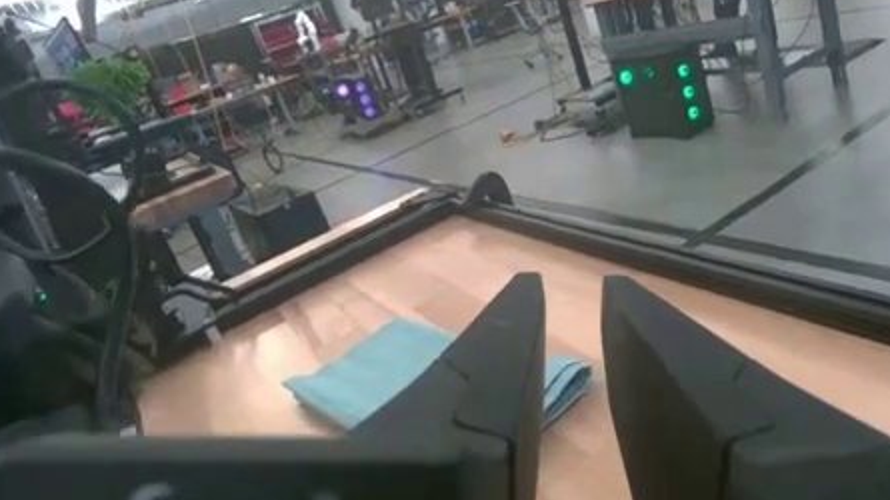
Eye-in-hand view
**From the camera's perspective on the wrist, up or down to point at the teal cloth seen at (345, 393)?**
Down

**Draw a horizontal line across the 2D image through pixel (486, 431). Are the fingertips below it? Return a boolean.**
False

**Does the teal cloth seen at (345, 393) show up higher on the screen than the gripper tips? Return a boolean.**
False

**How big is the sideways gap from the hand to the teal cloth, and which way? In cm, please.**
Left 13.7 centimeters

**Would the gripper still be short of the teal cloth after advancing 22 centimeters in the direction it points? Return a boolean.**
True

